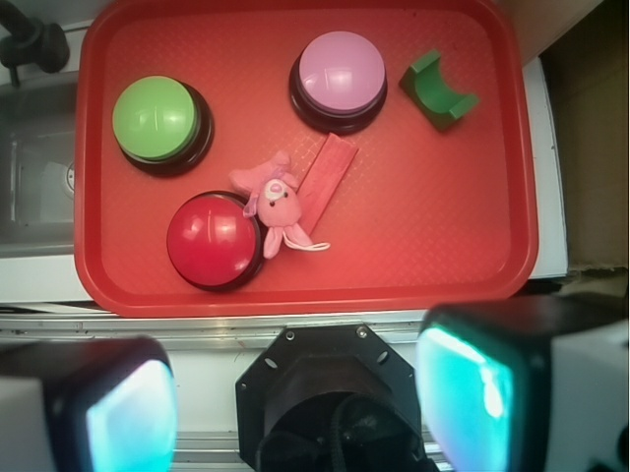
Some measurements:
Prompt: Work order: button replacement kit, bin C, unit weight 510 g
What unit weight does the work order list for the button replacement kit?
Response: 510 g

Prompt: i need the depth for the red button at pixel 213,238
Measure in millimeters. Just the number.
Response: 250

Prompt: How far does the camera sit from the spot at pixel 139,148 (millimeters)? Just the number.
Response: 257

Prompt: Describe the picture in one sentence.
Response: A robot gripper is over a red tray holding green, pink and red dome buttons, a small pink plush toy, a reddish rectangular block and a green arch-shaped block, with part of a sink at the left.

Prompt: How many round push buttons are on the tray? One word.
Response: Three

